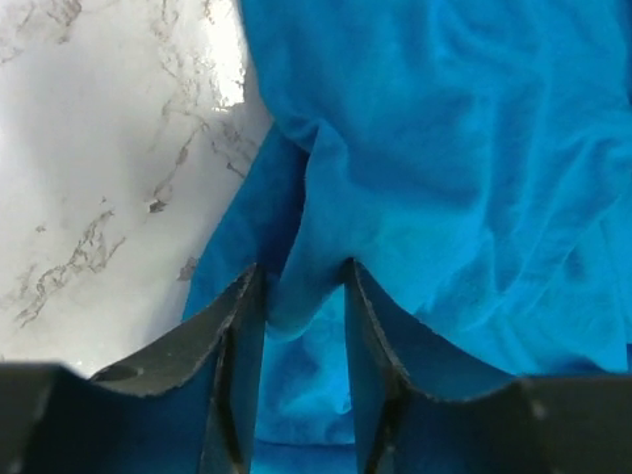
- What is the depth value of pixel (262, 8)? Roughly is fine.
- about 13cm
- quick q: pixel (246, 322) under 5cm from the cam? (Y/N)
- N
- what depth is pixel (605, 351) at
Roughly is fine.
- about 26cm
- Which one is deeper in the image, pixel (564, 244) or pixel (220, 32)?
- pixel (564, 244)
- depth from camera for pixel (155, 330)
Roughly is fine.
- about 16cm
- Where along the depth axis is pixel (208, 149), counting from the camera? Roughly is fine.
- about 14cm
